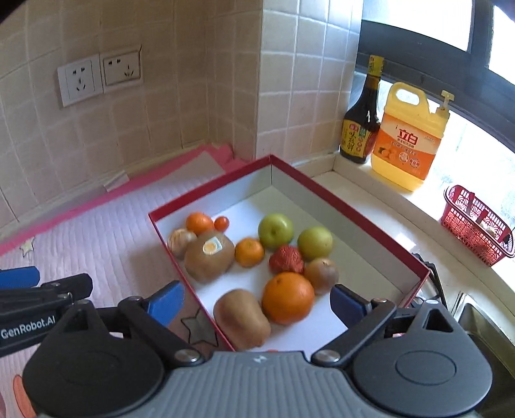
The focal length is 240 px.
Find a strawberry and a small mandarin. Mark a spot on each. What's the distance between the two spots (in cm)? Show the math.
Strawberry: pixel (285, 259), depth ≈ 28.2 cm
Small mandarin: pixel (249, 251), depth ≈ 30.5 cm
Gap across the image ≈ 4.5 cm
Depth gap = 30.5 − 28.2 = 2.3 cm
Distance = √(gap across the image² + depth gap²) = √(4.5² + 2.3²) = 5.1 cm
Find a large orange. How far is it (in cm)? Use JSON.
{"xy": [287, 297], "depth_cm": 23.9}
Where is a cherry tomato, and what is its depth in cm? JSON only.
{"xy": [221, 223], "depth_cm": 35.4}
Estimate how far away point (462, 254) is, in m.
0.365
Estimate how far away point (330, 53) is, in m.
0.366
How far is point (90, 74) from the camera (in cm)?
29.0
